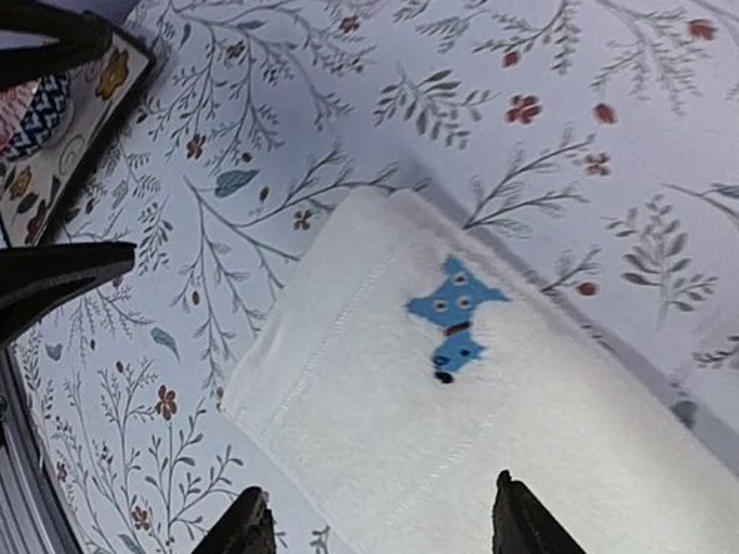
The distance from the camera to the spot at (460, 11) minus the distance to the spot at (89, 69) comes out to -14.6 centimeters.
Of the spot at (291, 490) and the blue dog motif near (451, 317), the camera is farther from the spot at (291, 490).
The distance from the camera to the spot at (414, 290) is 19.8 centimeters.
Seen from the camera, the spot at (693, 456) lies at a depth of 15.8 centimeters.
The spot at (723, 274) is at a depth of 17.0 centimeters.
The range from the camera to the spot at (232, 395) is 23.6 centimeters.
